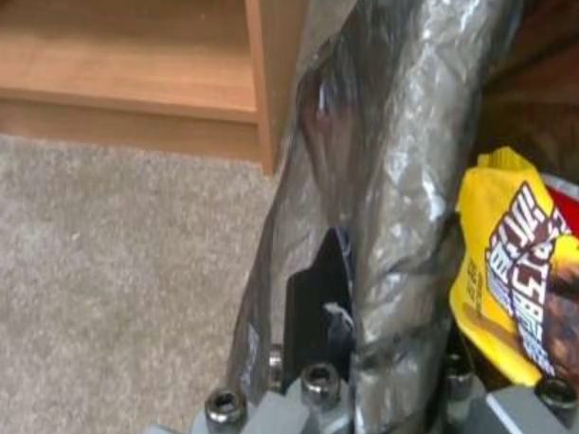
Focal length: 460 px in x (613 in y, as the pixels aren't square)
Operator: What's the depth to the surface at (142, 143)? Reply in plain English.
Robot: It's about 22.3 inches away.
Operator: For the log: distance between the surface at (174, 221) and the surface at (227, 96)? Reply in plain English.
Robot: Around 4.6 inches, point to point.
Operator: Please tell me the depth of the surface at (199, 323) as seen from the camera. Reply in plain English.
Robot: About 17.6 inches from the camera.
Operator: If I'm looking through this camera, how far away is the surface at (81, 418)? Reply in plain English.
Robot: 15.8 inches from the camera.
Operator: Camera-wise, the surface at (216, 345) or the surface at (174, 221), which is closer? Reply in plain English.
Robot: It's the surface at (216, 345).
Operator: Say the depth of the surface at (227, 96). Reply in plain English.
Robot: About 20.2 inches.
